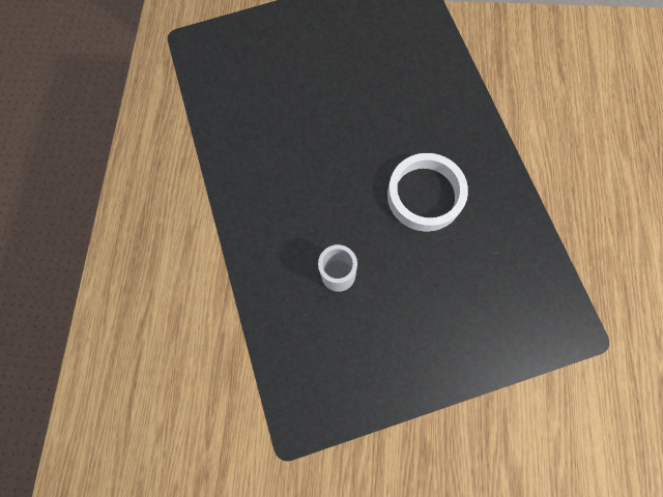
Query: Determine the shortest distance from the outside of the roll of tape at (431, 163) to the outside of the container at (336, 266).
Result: around 8.2 cm
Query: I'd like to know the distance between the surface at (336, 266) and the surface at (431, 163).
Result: around 17.7 cm
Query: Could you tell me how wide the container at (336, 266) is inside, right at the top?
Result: around 3.3 cm
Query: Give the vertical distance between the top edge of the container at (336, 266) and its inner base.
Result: around 5.5 cm
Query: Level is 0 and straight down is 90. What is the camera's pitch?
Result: around 75 degrees
